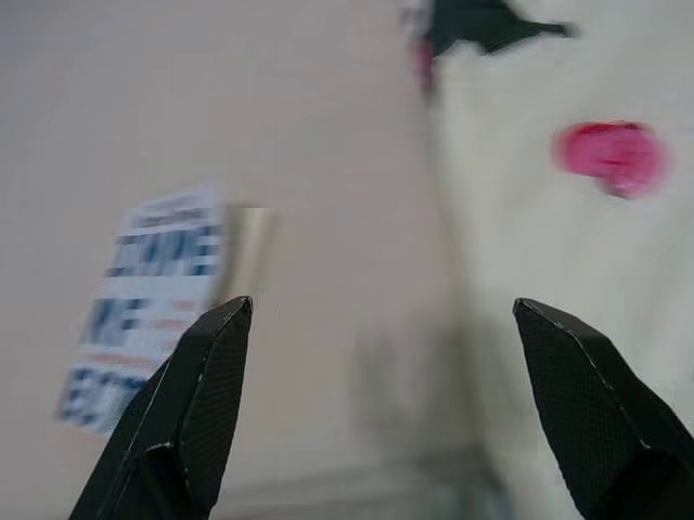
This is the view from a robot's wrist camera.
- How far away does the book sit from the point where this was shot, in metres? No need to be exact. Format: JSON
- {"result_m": 0.35}
